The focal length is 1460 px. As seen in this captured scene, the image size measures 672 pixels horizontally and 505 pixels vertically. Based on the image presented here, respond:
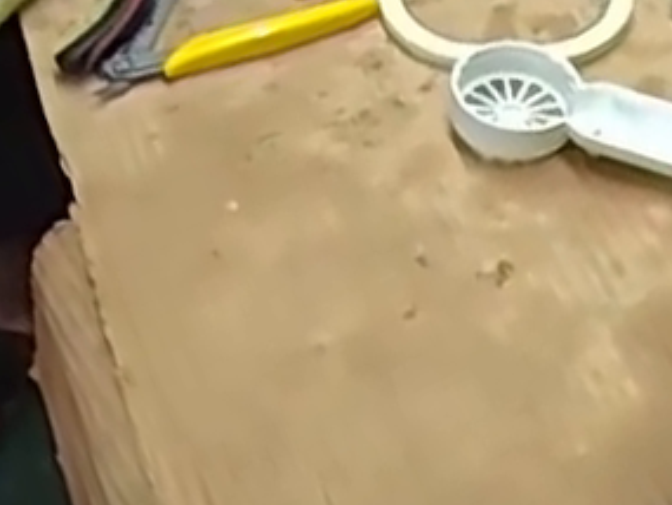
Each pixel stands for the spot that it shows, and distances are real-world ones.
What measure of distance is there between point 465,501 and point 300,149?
0.515ft

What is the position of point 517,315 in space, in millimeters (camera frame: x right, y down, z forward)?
(62, 21, 509)

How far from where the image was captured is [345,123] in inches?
22.05

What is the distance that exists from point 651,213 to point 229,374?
0.536 feet

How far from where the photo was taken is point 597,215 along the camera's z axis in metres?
0.532

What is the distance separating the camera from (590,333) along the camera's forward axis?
0.501 m

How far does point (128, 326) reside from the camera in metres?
0.506

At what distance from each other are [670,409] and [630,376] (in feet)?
0.057

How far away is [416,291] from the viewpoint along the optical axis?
0.515m

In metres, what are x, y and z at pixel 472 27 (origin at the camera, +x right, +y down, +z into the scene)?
(0.055, -0.090, 0.583)

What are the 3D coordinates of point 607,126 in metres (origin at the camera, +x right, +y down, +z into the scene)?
(0.100, -0.047, 0.542)

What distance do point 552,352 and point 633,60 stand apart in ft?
0.464

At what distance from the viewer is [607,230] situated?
527 millimetres

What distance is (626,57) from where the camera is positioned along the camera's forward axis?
57.6 centimetres

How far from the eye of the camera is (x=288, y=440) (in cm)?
47.8

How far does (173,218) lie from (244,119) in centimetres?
5.3

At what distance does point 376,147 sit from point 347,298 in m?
0.071

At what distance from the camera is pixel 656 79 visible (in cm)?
57.5
